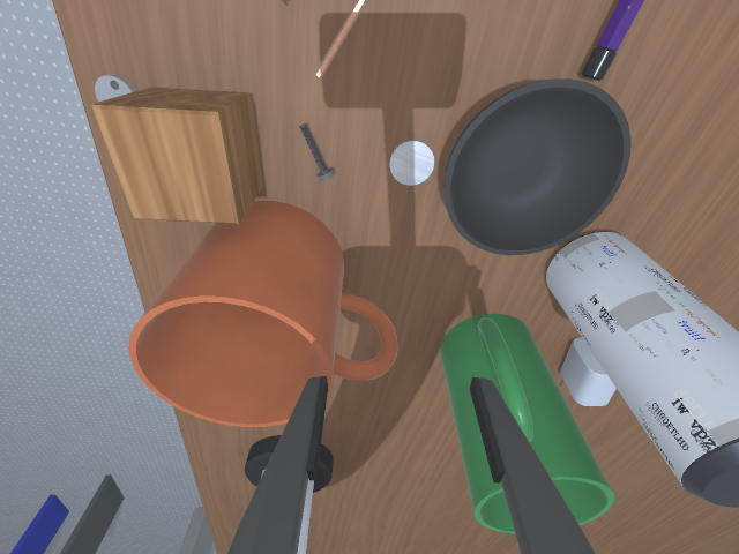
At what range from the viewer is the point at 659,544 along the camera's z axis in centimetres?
52.0

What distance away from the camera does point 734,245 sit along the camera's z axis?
22.1 centimetres

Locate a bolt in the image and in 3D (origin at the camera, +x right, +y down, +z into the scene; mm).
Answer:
(316,155), at (-27, -64, 183)

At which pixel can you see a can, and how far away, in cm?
[658, 356], 14.5 cm

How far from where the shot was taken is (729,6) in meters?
0.152

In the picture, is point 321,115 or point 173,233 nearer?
point 321,115

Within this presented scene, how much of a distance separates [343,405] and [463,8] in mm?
297

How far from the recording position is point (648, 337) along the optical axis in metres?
0.152

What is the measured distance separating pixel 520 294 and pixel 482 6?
0.169 meters

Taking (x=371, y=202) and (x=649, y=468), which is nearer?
(x=371, y=202)

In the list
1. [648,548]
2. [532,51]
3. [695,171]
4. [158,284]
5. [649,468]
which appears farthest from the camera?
[648,548]

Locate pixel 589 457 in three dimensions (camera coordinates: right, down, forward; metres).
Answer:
(0.111, 0.091, 0.178)

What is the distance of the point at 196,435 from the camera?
1.156 ft

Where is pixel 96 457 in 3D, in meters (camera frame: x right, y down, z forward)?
(-1.633, 1.080, 2.098)

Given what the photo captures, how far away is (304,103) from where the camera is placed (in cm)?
17.5

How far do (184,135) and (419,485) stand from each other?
42.9 centimetres

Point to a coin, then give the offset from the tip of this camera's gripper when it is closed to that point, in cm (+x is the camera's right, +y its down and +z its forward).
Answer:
(411, 162), offset (1.2, -10.1, 6.1)

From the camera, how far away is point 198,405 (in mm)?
180

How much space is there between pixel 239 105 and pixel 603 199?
0.585ft

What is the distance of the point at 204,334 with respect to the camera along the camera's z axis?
0.207 meters

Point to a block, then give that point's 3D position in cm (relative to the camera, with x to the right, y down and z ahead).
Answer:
[184,152], at (-7.5, -5.0, 14.2)

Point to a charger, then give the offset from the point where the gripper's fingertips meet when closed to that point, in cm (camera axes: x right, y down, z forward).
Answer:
[586, 376], offset (14.3, 3.2, 12.1)

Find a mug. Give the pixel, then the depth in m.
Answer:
[247,344], 0.224 m
